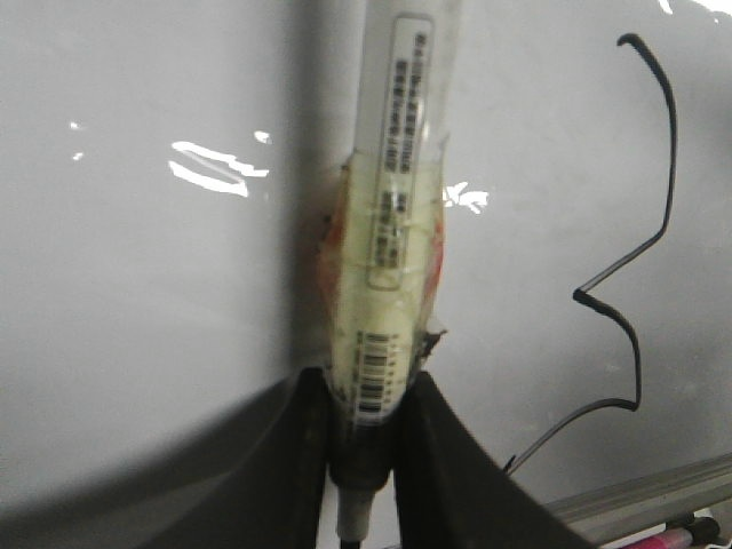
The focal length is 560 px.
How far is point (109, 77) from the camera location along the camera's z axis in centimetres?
9.5

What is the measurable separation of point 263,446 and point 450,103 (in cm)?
8.6

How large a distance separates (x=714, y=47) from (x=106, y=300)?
0.175 metres

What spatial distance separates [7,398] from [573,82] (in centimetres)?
14.3

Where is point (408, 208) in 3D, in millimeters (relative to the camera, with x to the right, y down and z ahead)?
(7, -7, 98)

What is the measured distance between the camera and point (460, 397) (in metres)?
0.160

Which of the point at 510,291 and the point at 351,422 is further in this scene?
the point at 510,291

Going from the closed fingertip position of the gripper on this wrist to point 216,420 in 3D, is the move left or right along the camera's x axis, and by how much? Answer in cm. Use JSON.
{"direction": "left", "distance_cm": 3.2}

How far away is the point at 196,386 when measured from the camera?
11.8cm

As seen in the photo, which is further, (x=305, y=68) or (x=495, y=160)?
(x=495, y=160)

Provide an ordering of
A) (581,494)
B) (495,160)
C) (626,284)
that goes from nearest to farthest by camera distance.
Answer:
(495,160) → (626,284) → (581,494)

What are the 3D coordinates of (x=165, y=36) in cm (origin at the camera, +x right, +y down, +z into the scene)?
(-3.4, -3.7, 9.7)

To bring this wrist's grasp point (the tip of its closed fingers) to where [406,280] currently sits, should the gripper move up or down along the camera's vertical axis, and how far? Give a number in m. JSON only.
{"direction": "up", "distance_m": 0.028}

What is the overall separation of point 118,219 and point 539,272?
110 millimetres

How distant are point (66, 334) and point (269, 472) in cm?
5.2

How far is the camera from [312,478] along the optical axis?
0.078 m

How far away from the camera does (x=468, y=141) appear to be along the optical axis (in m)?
0.136

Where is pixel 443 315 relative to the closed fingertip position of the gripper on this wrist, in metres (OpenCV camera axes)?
(0.021, -0.016, 0.032)

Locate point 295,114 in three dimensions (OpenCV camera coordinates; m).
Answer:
(-0.014, -0.027, 0.112)

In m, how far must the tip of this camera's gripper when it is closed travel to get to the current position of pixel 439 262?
0.038

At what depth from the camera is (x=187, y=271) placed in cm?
11.0

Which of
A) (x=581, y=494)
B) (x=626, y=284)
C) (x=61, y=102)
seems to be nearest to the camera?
(x=61, y=102)

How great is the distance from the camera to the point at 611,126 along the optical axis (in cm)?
15.6

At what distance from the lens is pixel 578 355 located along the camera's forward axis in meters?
0.178

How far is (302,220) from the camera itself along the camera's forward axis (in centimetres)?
12.1

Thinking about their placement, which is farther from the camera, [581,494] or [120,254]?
[581,494]

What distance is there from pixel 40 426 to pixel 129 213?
0.143 feet
